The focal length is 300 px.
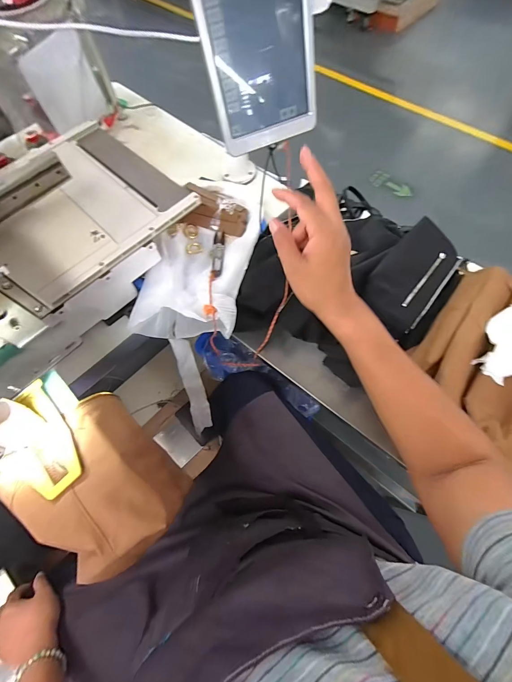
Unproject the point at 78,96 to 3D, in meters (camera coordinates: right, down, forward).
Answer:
(-0.422, -0.583, 0.721)

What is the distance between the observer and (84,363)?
53.6 centimetres

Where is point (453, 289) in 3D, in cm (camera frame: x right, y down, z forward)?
(37.6, -9.8, 57.7)

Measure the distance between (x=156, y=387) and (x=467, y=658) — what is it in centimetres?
111.1

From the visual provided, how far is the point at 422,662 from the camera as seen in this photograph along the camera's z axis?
171 mm

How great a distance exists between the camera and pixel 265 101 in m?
0.436

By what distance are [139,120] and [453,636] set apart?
1.124 m

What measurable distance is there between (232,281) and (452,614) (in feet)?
1.653

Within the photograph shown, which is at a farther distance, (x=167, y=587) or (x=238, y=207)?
(x=238, y=207)

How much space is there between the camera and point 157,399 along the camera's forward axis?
1.147 meters

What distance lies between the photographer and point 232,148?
459 millimetres

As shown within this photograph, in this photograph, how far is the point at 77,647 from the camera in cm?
44.3

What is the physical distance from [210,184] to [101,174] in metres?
0.204

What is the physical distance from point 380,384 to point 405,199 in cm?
155.5

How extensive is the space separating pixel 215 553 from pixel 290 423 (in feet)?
0.779

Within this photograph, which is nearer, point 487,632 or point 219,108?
point 487,632

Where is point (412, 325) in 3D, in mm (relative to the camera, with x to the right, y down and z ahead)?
(281, -28, 544)

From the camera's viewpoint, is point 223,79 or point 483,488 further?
point 223,79

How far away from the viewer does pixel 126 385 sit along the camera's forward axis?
117.8 cm

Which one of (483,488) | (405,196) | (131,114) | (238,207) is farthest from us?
(405,196)

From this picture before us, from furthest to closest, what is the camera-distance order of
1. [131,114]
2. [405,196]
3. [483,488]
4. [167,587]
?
[405,196] > [131,114] > [167,587] > [483,488]

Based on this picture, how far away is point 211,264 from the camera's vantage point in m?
0.576

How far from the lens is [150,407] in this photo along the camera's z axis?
1.134 m
